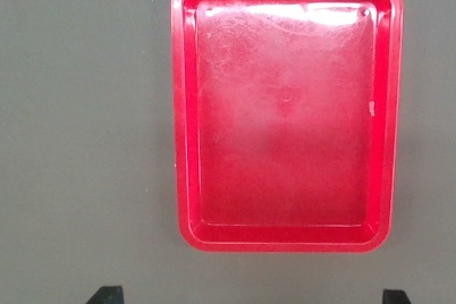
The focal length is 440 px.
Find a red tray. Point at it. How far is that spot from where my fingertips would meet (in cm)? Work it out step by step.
Where the fingertips would meet: at (257, 298), depth ≈ 16.4 cm
Red tray: at (287, 60), depth ≈ 53.6 cm
Forward = object depth − fingertip depth = 53.6 − 16.4 = 37.2 cm
Right of the fingertips ≈ 1.2 cm
Down from the fingertips ≈ -15.5 cm
Total distance = √(forward² + right² + down²) = √(37.2² + 1.2² + (-15.5)²) = 40.3 cm
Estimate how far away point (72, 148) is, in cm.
55.7
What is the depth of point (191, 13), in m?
0.516
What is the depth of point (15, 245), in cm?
58.2
